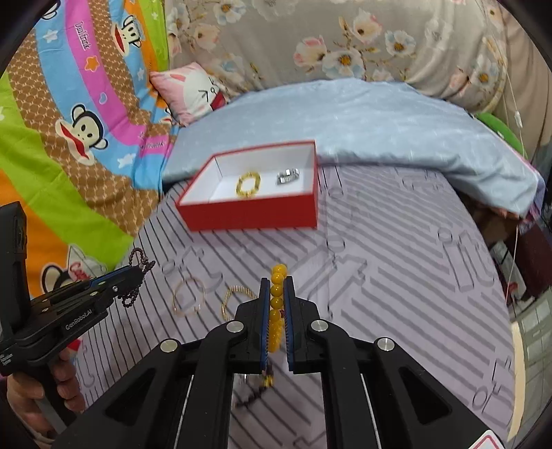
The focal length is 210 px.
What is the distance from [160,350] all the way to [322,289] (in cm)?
21.7

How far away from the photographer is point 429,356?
157 mm

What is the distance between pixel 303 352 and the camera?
6.5 cm

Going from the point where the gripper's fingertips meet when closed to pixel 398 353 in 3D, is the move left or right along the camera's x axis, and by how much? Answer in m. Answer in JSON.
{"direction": "right", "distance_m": 0.039}

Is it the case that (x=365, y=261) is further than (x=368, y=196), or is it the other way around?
(x=368, y=196)

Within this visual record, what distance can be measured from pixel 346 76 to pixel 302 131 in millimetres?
736

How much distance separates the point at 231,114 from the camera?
2.607 feet

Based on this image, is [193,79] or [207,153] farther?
[193,79]

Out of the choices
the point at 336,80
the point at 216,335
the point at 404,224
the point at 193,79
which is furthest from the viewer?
the point at 336,80

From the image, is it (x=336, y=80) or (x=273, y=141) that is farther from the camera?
(x=336, y=80)

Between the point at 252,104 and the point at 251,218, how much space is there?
789 mm

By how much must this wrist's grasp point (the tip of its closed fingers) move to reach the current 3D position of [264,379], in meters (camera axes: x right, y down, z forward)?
(-0.015, 0.119, 0.059)

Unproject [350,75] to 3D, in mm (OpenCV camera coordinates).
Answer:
(387, -832, 865)

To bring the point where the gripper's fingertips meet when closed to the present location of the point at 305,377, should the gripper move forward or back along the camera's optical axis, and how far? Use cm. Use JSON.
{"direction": "forward", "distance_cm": 5.2}

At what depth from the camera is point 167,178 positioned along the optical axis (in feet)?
1.69

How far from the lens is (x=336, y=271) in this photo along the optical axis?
0.857 ft

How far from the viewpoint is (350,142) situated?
0.43m

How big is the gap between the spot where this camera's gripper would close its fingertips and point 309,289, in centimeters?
13.3

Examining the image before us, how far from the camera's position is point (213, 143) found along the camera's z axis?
22.72 inches

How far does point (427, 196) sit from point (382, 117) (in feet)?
1.21

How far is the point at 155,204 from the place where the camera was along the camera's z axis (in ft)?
1.65

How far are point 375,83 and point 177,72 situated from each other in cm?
100.0

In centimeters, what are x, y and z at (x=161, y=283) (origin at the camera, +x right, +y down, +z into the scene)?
(-18.6, 8.2, 30.0)

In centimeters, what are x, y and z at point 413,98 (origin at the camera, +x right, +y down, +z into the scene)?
(63.9, -62.9, 70.6)

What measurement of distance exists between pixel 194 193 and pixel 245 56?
0.96 metres

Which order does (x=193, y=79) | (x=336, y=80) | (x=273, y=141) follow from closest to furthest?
(x=273, y=141) → (x=193, y=79) → (x=336, y=80)

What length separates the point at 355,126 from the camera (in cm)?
49.9
